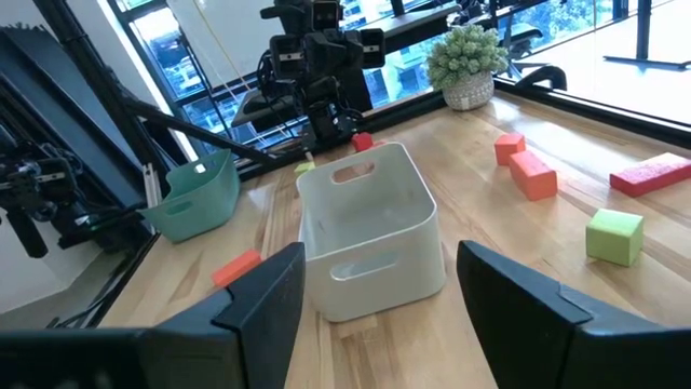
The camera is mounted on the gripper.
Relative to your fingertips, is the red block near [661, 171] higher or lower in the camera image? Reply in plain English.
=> The red block near [661, 171] is higher in the camera image.
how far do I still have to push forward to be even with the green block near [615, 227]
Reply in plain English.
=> In the gripper's forward direction, the gap from the tips to the green block near [615, 227] measures 14.7 centimetres.
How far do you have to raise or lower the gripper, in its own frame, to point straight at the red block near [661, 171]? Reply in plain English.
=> The TCP, moving up or down in gripper coordinates to center on the red block near [661, 171], needs to go 3.8 centimetres down.
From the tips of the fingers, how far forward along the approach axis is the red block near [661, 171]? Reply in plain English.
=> The red block near [661, 171] lies ahead of the gripper tips, along the gripper axis, by 22.2 centimetres.
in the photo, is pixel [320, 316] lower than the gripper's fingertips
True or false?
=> True.
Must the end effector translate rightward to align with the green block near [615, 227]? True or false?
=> true
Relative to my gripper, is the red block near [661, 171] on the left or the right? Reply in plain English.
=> The red block near [661, 171] lies to the gripper's right.
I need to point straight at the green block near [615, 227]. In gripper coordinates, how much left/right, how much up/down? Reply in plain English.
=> The alignment correction needed for the green block near [615, 227] in gripper coordinates is 19.4 centimetres to the right and 6.1 centimetres down.
